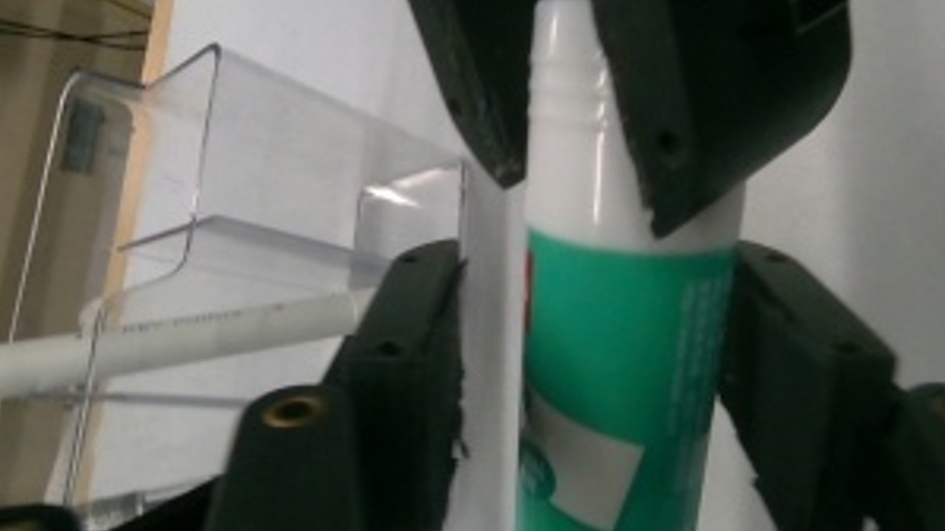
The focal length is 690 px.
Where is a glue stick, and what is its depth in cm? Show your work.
Location: (627, 289)
Edge pixels: (528, 315), (724, 321)
Size in pixels = sqrt((724 - 528)^2 + (321 - 315)^2) = 196 px
Real size ≈ 2.3 cm
Depth = focal length * real size / size in pixels = 690 * 2.3 / 196 = 8.1 cm
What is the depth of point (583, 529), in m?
0.077
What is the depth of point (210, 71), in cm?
17.5
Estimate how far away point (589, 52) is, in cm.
6.9
